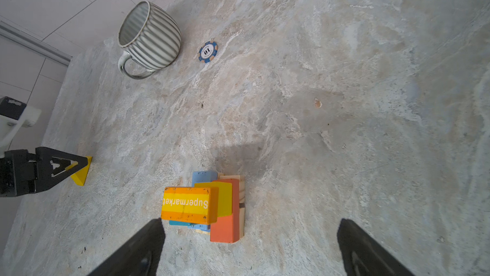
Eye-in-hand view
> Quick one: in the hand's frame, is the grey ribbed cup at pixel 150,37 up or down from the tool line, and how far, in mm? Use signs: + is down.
-73
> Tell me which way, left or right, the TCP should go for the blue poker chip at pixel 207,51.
left
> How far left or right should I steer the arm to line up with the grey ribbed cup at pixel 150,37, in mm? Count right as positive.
-159
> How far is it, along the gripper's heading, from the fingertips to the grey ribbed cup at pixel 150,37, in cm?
27.1
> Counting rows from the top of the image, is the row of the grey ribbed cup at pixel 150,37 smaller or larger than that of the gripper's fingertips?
smaller
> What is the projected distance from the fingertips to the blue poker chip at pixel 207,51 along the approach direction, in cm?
28.4
